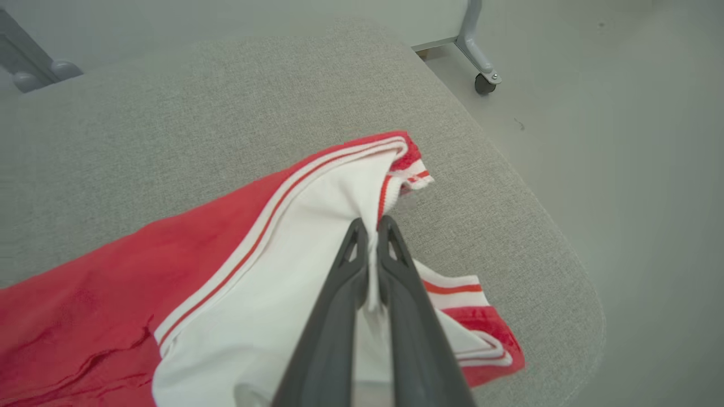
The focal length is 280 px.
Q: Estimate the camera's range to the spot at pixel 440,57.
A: 99.0 centimetres
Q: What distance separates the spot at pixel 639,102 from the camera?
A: 95.5 centimetres
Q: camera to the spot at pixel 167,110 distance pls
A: 26.0 centimetres
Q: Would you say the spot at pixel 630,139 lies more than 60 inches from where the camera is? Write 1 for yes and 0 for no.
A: 0
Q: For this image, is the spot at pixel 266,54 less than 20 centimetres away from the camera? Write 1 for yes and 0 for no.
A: 0
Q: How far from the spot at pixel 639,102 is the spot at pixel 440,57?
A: 73.3 centimetres
